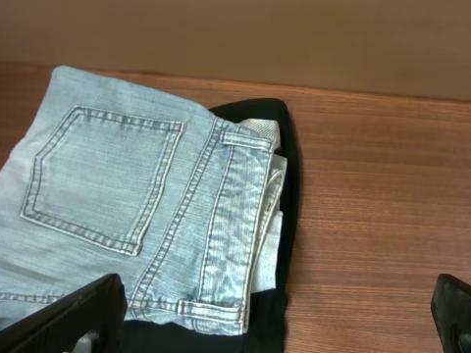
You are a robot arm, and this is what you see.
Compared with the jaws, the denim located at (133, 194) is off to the left.
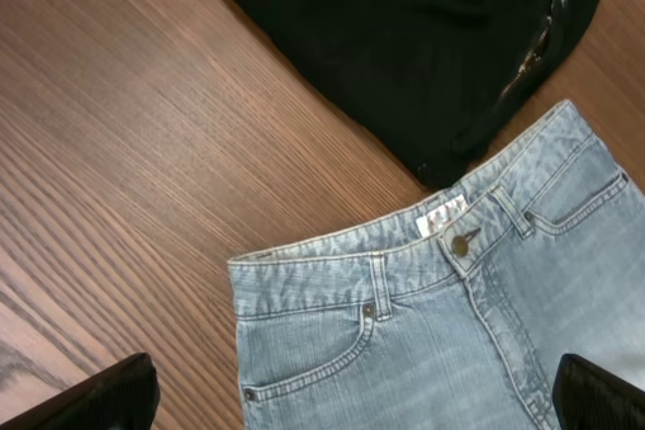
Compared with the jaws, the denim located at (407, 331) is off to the right.
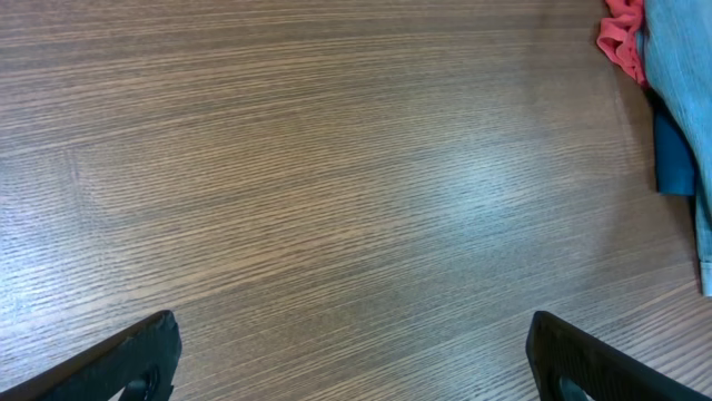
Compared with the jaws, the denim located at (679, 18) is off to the right.
